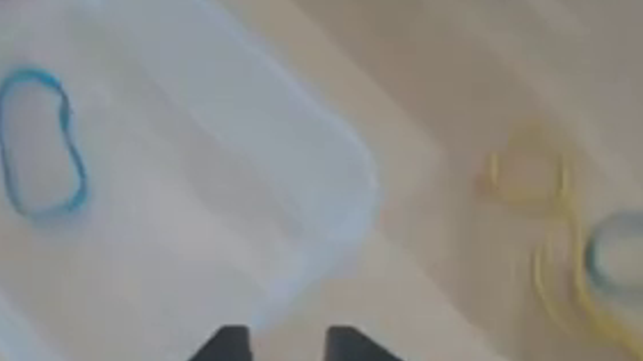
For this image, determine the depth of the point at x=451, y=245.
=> Approximately 0.322 metres
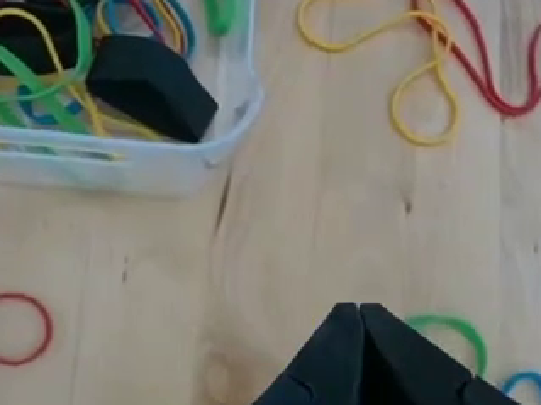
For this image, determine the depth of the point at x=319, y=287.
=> Approximately 0.245 metres
